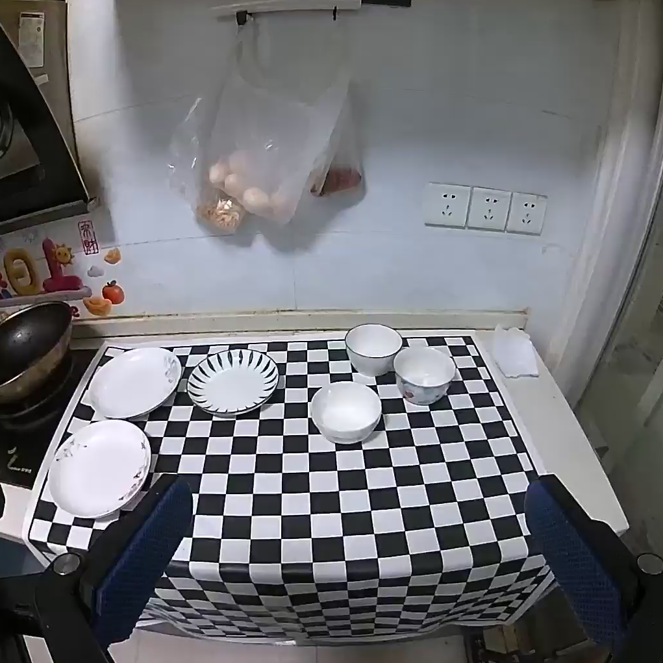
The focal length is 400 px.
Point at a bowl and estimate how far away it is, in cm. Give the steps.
Position in the image: (345, 409)
Opposite edges: (310, 412), (381, 412)
Apparent size = 381 − 310 = 71 px
Real size ≈ 11.4 cm
Distance = focal length × real size / apparent size = 400 × 11.4 / 71 = 64.2 cm
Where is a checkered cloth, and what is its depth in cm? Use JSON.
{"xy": [399, 532], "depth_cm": 51.7}
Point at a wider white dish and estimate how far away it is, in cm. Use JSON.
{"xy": [99, 467], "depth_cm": 55.6}
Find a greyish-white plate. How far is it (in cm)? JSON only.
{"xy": [232, 382], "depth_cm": 74.3}
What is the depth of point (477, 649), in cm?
91.1
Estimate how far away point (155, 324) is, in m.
0.843
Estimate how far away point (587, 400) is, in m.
0.811
